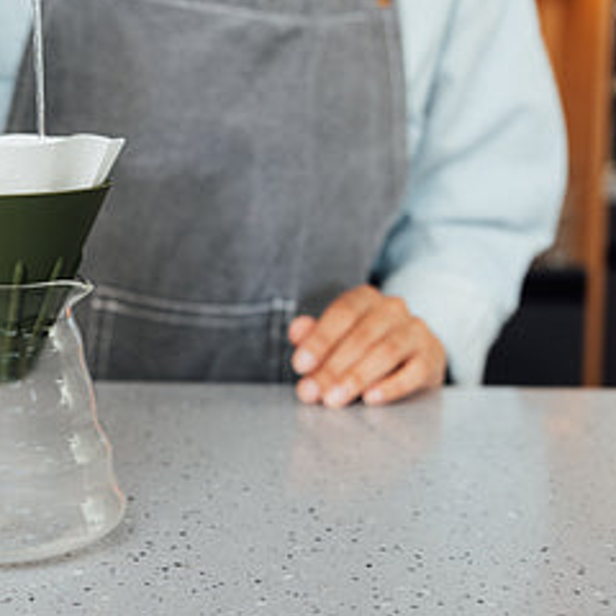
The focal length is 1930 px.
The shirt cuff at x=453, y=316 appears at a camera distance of 4.2ft.
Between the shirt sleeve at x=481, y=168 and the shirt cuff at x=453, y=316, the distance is 0.5ft.
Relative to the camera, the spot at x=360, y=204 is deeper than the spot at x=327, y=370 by 0.8ft.
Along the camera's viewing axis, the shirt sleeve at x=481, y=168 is 4.6ft out.
